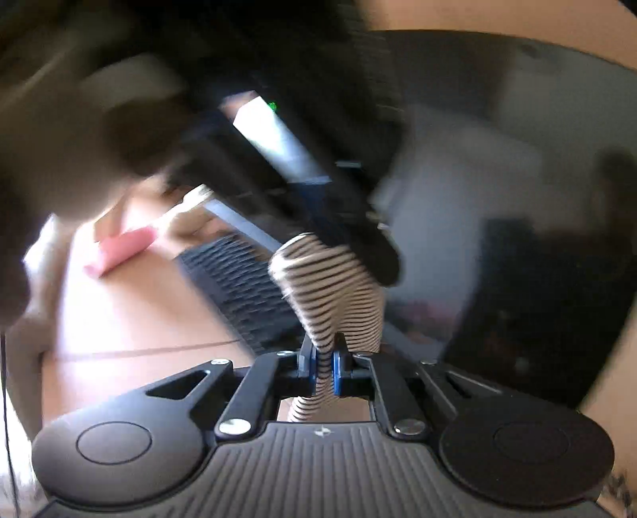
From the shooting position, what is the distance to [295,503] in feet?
0.121

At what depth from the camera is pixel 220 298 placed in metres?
0.407

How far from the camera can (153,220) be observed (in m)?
0.660

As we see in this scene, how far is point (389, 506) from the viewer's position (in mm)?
36

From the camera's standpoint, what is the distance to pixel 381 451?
0.049m

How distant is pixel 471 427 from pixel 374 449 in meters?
0.022

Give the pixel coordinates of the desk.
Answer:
[120,319]

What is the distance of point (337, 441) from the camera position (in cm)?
5.2

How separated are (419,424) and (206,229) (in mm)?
646

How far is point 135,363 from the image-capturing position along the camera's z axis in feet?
0.898

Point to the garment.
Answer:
(331,295)

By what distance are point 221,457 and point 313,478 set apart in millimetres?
18

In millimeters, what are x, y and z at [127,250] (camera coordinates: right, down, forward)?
(-363, -32, 456)

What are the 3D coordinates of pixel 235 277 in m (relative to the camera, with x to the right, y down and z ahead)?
(-0.140, 0.016, 0.450)

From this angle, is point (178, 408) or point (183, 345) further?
point (183, 345)

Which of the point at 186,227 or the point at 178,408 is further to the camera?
the point at 186,227

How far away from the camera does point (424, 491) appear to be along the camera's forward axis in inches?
1.50

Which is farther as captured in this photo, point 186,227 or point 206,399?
point 186,227

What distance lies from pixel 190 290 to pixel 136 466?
0.449m
